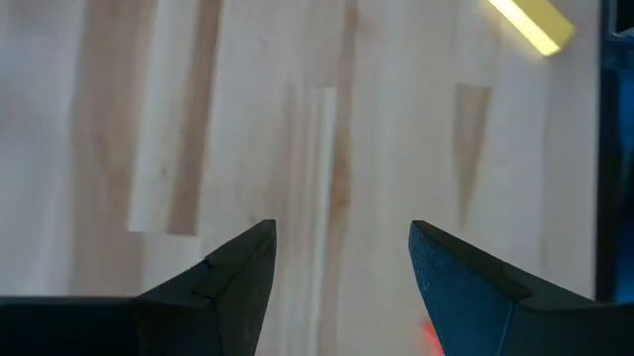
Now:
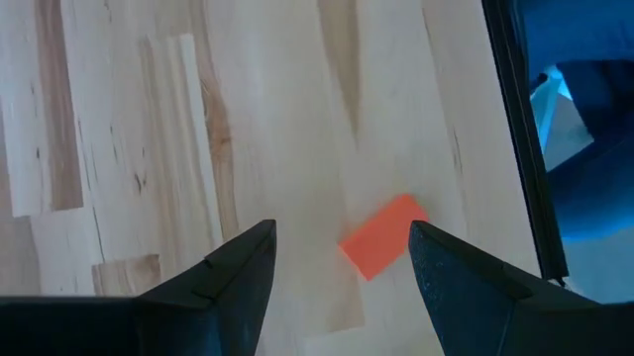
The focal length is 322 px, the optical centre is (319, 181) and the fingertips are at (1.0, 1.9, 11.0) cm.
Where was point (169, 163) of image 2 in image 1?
[286, 213]
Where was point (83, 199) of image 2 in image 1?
[198, 229]
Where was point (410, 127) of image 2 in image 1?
[510, 226]
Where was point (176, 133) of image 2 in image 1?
[299, 184]
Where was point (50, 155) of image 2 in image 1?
[175, 178]
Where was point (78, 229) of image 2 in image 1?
[187, 257]
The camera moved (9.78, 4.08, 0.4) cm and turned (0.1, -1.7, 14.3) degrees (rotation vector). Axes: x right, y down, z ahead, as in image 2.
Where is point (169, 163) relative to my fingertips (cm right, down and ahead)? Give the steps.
Same point in image 1: (286, 213)
Lens distortion: small
Corrected for the turn = (286, 213) rotated by (-0.1, 1.7, -14.3) degrees = (304, 219)
Shift in x = 304 - 169 = 135 px
Pixels from centre = 304 - 319 = -15 px
Depth = (focal length × move right - pixels from centre × move ahead) / shift = (322 × 9.78 - (-15) × 0.4) / 135 = (3149.16 - (-6)) / 135 = 3155.16 / 135 = 23.4 cm
Right of the camera = (x - centre x) × depth / focal length = (169 - 319) × 23.4 / 322 = -10.9 cm
Down from the camera = (y - centre y) × depth / focal length = (163 - 181) × 23.4 / 322 = -1.3 cm
From the fingertips = (right, down, depth) - fingertips = (-10.9, -1.3, 23.4) - (1.0, 1.9, 11.0) = (-11.9, -3.2, 12.4) cm
Between the fingers? no
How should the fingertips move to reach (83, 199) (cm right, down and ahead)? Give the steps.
Same point in image 1: (198, 229)
Lens distortion: small
Corrected for the turn = (198, 229) rotated by (-0.1, 1.7, -14.3) degrees = (224, 256)
Shift in x = 224 - 83 = 141 px
Pixels from centre = 224 - 319 = -95 px
Depth = (focal length × move right - pixels from centre × move ahead) / shift = (322 × 9.78 - (-95) × 0.4) / 141 = (3149.16 - (-38)) / 141 = 3187.16 / 141 = 22.6 cm
Right of the camera ≈ -16.8 cm
Down from the camera ≈ 1.3 cm
From the fingertips = (right, down, depth) - fingertips = (-16.8, 1.3, 22.6) - (1.0, 1.9, 11.0) = (-17.8, -0.6, 11.6) cm
Between the fingers? no
